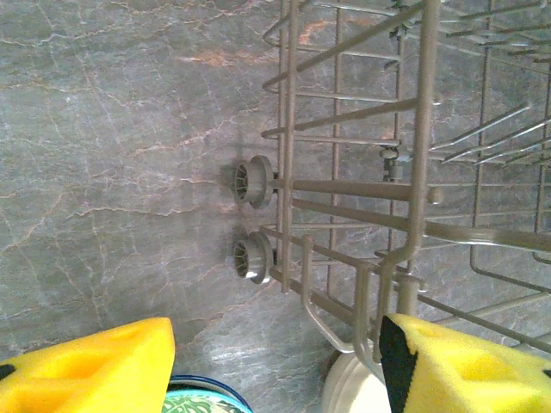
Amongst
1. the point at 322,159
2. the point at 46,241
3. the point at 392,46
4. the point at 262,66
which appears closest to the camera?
the point at 46,241

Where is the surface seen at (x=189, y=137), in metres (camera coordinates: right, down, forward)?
(-0.055, -0.047, 0.226)

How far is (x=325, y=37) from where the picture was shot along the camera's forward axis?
266 mm

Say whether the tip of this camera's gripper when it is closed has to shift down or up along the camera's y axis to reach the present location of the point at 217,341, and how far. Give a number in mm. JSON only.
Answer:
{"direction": "down", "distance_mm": 63}

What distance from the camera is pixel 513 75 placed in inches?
14.97

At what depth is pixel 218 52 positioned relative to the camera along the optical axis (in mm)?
230

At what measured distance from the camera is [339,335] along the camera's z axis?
0.973ft

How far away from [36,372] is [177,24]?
8.44 inches

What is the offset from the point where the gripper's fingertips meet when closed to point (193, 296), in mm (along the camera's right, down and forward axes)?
(-56, 28, 142)

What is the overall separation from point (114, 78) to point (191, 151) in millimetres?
63

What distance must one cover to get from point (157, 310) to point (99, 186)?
0.089 metres

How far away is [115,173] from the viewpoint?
20.8 centimetres

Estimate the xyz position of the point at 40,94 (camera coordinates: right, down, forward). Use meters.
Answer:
(-0.129, -0.063, 0.187)

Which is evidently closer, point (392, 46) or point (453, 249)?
point (392, 46)

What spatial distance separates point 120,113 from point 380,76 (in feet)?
0.707

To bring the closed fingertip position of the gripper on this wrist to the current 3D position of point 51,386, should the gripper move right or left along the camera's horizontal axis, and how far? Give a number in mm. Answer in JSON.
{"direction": "left", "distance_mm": 40}

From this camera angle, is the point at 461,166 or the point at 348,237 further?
the point at 461,166

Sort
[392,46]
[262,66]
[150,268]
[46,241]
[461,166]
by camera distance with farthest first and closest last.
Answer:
[461,166] → [392,46] → [262,66] → [150,268] → [46,241]

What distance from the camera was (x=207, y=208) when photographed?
0.235 metres

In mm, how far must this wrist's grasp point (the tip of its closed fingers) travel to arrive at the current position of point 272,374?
202

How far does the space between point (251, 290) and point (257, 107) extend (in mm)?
136

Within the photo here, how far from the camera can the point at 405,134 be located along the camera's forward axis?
313 mm

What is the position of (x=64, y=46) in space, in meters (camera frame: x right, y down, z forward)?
(-0.118, -0.092, 0.191)

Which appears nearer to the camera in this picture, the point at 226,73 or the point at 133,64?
the point at 133,64

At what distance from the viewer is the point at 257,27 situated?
241 mm

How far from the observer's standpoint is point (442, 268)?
1.155 ft

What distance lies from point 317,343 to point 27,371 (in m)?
0.254
